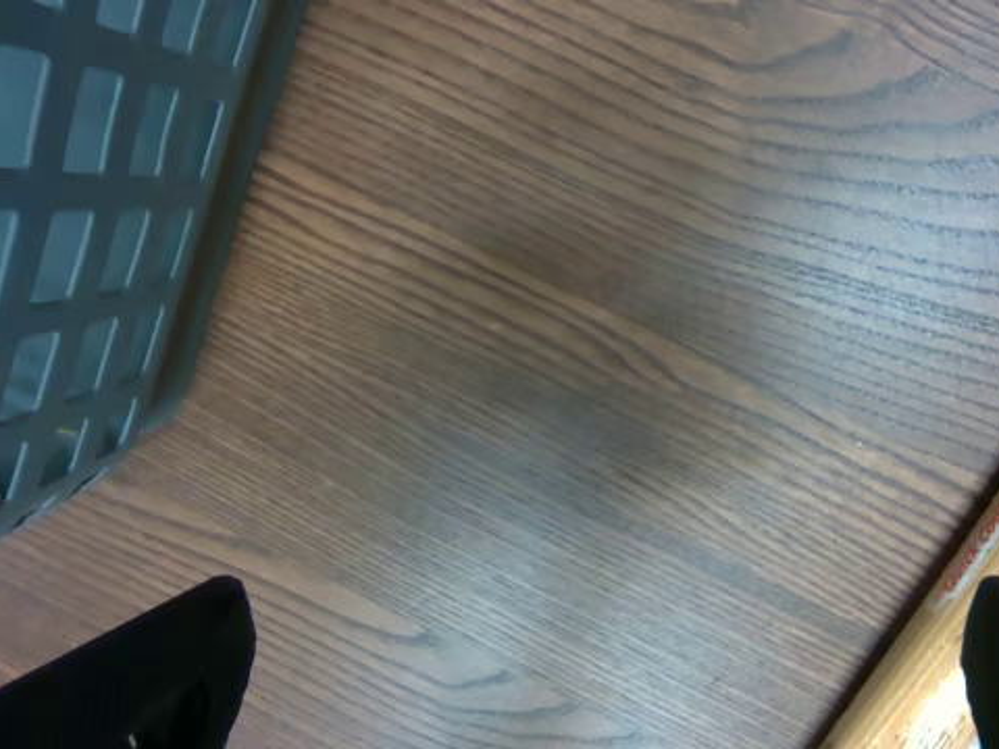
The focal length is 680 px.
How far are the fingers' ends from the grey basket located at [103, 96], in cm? 17.5 cm
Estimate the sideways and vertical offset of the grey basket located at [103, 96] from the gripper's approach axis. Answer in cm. left: 12.3 cm; up: 6.2 cm
